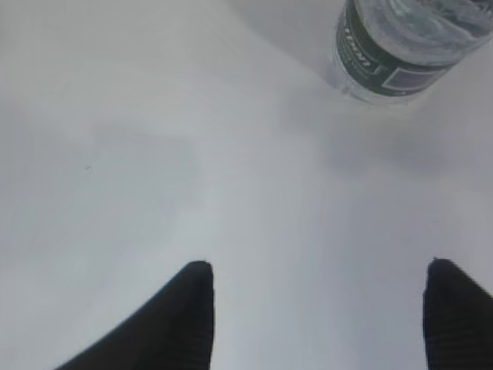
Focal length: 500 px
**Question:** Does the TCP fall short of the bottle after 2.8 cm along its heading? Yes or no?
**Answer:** yes

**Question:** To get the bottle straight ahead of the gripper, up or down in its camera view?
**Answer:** Up in the wrist-cam view.

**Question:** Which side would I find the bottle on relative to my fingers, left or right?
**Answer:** For the bottle, it's right.

